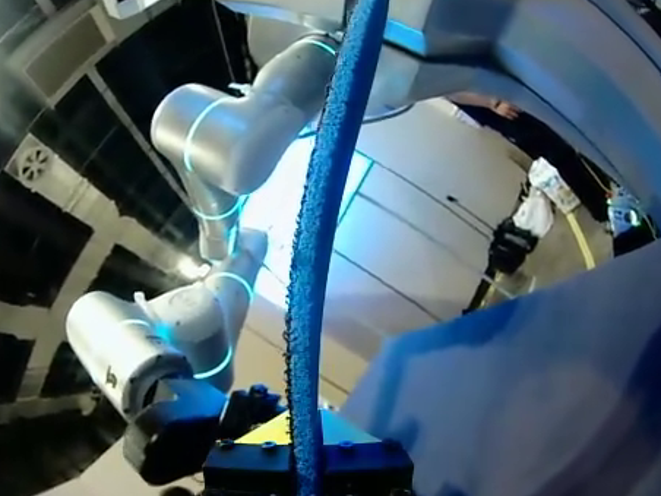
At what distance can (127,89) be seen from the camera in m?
3.14

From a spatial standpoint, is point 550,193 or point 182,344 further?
point 550,193

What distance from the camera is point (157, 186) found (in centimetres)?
462.6

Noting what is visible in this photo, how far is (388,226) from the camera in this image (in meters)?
2.25

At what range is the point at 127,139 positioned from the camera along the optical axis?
369.9 centimetres

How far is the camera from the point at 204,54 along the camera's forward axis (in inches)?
154.56

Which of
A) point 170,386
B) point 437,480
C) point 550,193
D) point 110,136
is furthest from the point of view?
point 110,136

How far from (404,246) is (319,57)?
1.91 meters

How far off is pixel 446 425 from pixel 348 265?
1.90 m

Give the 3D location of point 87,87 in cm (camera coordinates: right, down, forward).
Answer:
(-289.0, -215.9, 254.6)

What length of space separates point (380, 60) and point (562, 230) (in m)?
1.80

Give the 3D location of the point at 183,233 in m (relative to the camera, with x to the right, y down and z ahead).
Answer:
(-2.633, -0.326, 5.150)

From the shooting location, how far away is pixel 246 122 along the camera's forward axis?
0.36 metres

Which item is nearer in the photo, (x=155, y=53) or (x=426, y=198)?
(x=426, y=198)

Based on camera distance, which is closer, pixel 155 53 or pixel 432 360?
pixel 432 360

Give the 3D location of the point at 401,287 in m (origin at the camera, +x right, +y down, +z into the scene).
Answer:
(0.512, 0.276, 2.178)

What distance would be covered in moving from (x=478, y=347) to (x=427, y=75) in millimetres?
416

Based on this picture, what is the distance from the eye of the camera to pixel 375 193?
235.0 centimetres

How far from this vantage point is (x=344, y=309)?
2.17m

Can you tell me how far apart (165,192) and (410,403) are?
541.6 cm

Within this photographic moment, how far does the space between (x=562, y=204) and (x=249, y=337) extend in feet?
7.86

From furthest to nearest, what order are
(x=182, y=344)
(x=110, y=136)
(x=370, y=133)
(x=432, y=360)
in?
1. (x=110, y=136)
2. (x=370, y=133)
3. (x=432, y=360)
4. (x=182, y=344)

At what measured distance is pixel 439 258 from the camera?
7.239 ft
